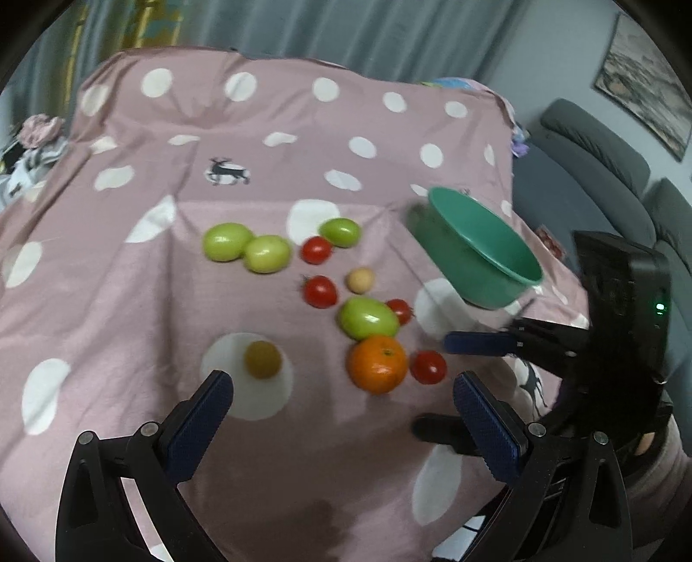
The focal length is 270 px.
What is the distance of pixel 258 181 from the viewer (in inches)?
13.62

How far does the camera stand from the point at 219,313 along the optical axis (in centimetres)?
19.9

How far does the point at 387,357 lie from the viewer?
181 mm

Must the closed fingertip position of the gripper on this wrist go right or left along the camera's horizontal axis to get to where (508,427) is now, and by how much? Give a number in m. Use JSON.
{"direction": "right", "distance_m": 0.050}

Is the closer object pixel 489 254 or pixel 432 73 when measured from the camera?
pixel 489 254

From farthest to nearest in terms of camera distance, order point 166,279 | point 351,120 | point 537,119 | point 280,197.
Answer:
point 537,119 → point 351,120 → point 280,197 → point 166,279

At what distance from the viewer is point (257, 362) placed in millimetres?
168

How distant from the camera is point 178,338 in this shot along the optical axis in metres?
0.164

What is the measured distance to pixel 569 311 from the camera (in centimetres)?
43.1

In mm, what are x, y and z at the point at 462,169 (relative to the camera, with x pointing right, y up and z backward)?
(325, 344, -621)

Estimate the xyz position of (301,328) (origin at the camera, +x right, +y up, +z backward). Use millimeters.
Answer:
(-35, -28, -217)

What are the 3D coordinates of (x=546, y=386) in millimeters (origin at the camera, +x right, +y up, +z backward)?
(268, -122, -262)

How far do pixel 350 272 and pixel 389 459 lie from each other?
171 mm

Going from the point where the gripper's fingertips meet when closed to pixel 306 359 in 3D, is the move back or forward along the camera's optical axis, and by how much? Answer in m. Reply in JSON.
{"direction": "forward", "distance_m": 0.069}

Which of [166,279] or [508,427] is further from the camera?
[166,279]

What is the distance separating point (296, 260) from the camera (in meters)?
0.270

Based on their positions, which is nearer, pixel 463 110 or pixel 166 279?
pixel 166 279

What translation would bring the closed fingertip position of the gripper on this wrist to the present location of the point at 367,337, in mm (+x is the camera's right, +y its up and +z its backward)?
(18, 3, -67)

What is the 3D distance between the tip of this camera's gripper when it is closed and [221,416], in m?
0.065

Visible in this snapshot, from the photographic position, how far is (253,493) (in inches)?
4.70

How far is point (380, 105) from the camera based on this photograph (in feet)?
1.834

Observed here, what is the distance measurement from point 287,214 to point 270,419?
215mm

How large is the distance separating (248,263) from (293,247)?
0.069 m

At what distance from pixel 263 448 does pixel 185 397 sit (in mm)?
60

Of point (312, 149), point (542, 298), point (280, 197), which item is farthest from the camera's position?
point (312, 149)

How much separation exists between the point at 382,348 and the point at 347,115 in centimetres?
58.7

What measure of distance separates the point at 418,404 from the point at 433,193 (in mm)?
285
